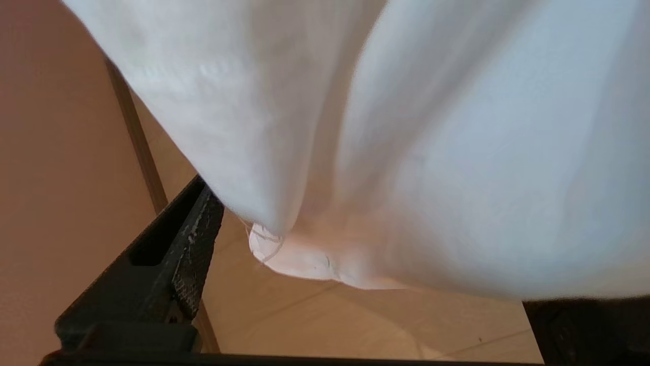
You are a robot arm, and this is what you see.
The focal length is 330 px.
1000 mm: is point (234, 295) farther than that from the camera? no
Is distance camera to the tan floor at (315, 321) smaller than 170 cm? yes
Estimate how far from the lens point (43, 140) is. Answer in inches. 30.9 in
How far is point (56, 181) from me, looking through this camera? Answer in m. 0.758 m
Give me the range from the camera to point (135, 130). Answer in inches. 40.1 in
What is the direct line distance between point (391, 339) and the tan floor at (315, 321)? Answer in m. 0.173 m
